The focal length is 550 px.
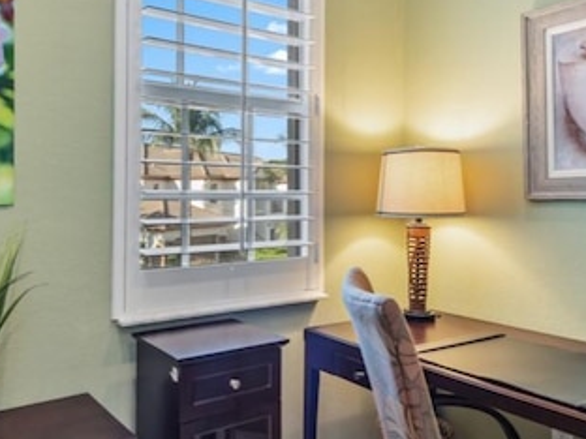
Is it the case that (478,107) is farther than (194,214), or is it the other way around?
(478,107)

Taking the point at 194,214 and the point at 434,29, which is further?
the point at 434,29

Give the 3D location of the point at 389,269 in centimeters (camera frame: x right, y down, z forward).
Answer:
(42, 22, 252)

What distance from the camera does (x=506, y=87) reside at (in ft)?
7.32

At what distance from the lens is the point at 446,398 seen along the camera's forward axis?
196 cm

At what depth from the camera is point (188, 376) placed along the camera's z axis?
1524 millimetres

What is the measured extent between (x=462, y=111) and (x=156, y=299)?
58.1 inches

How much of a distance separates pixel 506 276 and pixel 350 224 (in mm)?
637

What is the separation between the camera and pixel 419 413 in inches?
50.5

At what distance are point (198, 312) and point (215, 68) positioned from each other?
86 centimetres

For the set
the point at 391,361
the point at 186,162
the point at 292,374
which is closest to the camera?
the point at 391,361

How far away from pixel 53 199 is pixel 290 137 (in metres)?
0.95

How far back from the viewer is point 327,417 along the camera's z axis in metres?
2.31

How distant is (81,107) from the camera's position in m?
1.64

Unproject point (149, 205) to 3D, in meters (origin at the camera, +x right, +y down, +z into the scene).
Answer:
(-0.48, -0.05, 1.78)

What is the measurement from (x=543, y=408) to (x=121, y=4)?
5.43ft

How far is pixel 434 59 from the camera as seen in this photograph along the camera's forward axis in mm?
2472

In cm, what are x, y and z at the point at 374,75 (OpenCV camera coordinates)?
(35, -64, 247)

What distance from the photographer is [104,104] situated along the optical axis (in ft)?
5.52

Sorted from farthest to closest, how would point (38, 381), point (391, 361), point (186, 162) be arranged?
point (186, 162) > point (38, 381) > point (391, 361)

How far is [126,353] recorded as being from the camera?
174 centimetres

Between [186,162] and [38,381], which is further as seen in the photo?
[186,162]

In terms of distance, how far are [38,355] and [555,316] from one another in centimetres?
178
